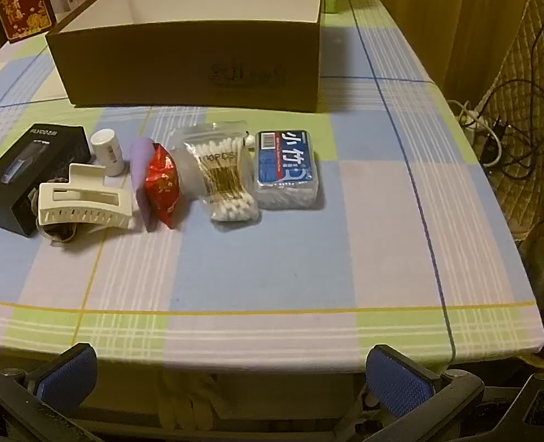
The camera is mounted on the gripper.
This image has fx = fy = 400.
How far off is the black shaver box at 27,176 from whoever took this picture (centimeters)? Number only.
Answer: 36.0
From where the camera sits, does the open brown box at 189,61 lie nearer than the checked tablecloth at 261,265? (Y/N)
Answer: N
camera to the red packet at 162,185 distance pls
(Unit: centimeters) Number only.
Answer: 34.7
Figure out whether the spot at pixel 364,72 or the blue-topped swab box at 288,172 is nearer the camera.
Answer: blue-topped swab box at 288,172
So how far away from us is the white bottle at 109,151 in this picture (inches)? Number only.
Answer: 15.5
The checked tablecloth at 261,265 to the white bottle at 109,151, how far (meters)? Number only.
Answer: 0.198
